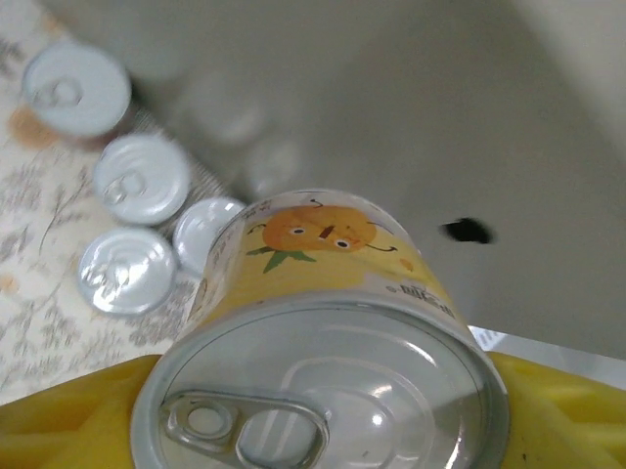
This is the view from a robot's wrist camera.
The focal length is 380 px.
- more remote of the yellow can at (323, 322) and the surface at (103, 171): The surface at (103, 171)
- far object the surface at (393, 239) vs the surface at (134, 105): The surface at (134, 105)
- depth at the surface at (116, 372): 8.3 cm
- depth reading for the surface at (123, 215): 30.8 cm
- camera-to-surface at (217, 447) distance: 7.2 cm
